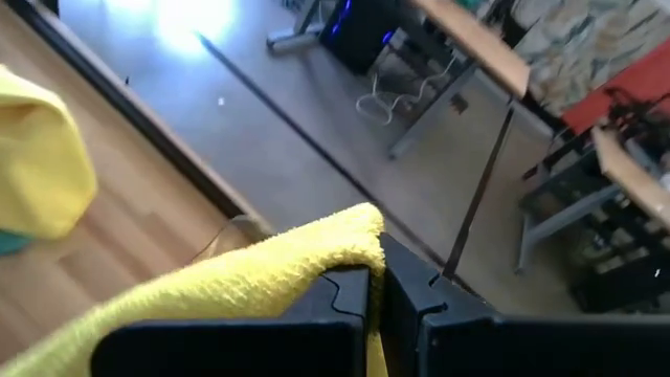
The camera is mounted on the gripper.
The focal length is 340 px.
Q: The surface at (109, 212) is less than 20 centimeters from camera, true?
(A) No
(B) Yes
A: A
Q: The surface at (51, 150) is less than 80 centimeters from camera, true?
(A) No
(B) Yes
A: B
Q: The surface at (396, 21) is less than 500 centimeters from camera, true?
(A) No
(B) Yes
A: B
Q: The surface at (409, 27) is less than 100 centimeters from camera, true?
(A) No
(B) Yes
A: A
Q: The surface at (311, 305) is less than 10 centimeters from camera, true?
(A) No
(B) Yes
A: B
